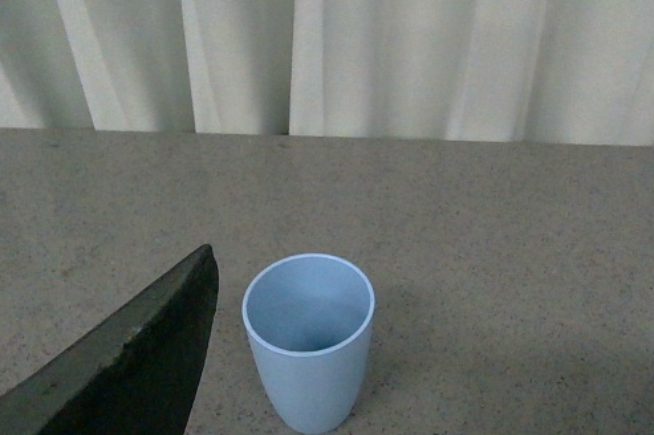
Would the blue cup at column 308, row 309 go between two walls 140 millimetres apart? yes
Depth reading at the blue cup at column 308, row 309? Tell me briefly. Estimated at 365 millimetres.
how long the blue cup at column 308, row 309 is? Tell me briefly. About 114 millimetres.
